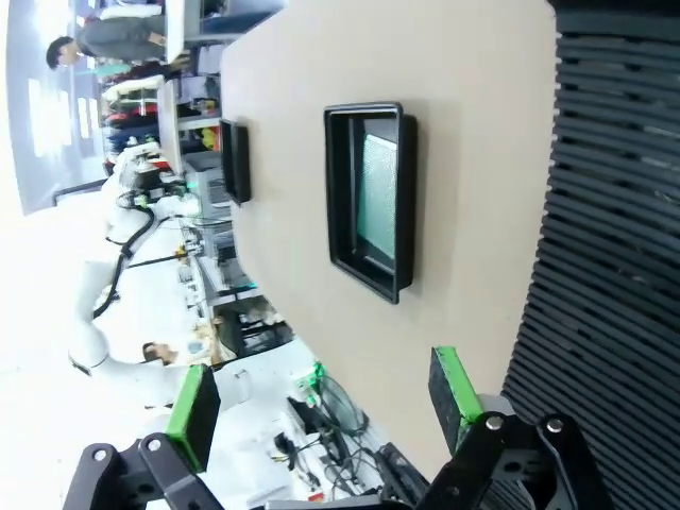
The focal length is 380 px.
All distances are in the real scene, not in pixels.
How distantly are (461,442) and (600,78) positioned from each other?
196mm

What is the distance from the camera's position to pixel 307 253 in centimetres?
61.2

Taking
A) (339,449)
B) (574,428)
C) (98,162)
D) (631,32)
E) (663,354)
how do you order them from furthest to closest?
(98,162), (339,449), (663,354), (631,32), (574,428)

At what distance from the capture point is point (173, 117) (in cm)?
213.6

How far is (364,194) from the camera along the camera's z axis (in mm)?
430

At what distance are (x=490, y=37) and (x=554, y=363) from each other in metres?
0.24

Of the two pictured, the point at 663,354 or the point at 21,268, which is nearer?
the point at 663,354

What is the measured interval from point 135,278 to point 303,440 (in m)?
1.93

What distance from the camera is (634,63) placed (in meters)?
0.14

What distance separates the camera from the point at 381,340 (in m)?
0.47

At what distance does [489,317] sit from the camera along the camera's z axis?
0.996 feet

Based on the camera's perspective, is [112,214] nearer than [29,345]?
Yes

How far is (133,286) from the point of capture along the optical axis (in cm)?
250.2

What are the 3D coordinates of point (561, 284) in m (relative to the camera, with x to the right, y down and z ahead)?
(0.138, 0.014, 0.214)

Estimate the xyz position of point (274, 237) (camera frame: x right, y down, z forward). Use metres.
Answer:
(-0.130, -0.049, 0.742)

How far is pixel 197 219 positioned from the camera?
2.41m

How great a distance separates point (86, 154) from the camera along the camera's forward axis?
5.46 m

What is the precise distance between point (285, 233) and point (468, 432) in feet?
2.01

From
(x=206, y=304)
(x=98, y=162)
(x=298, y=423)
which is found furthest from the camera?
(x=98, y=162)

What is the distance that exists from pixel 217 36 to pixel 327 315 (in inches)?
71.70

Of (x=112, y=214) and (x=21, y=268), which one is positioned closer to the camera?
(x=112, y=214)

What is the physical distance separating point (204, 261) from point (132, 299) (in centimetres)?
65.7

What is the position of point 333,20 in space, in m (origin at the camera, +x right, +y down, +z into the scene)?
(-0.010, -0.292, 0.402)
